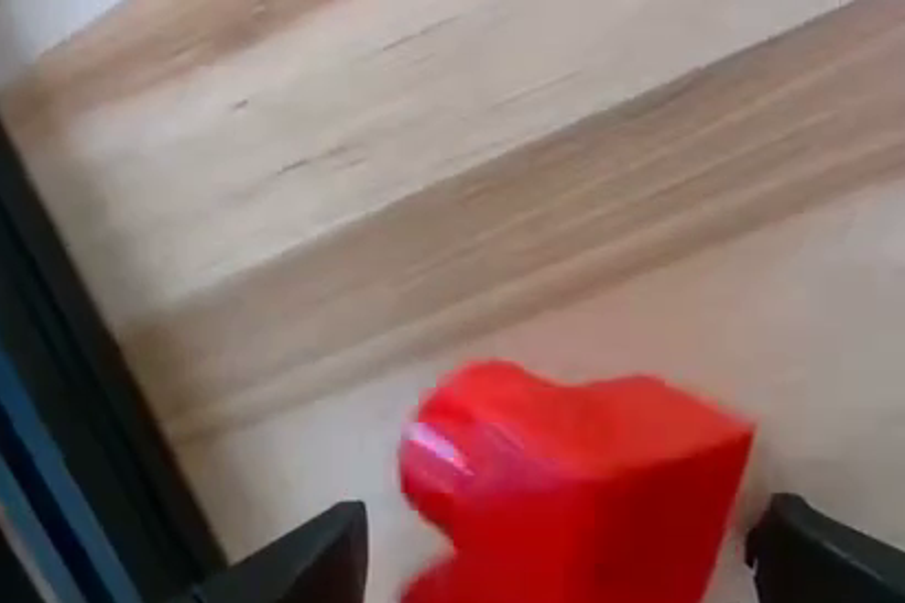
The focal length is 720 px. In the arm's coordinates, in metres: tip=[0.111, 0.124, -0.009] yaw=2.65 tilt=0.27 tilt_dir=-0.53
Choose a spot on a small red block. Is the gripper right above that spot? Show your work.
Small red block: at (553, 549)
Spot straight below the gripper: (561, 526)
Error right in the picture ~ 0.004 m
Error up in the picture ~ 0.010 m, ignoring height (the point only appears below the landing spot because of the viewpoint)
Picture right, in the arm's axes = (cos(yaw), sin(yaw)) = (cos(2.65), sin(2.65)) = (-0.882, 0.472)
Picture up, in the arm's axes = (-sin(yaw), cos(yaw)) = (-0.472, -0.882)
Move = error right * picture right + error up * picture up = 0.004 * (-0.882, 0.472) + 0.010 * (-0.472, -0.882) = (-0.008, -0.007) m
Goal = tip + move = (0.111, 0.124) + (-0.008, -0.007) = (0.103, 0.117) m
Length of the move = sqrt((-0.008)**2 + (-0.007)**2) = 0.011 m
Lined up (within 0.02 m)? 0.011 < 0.02, so yes
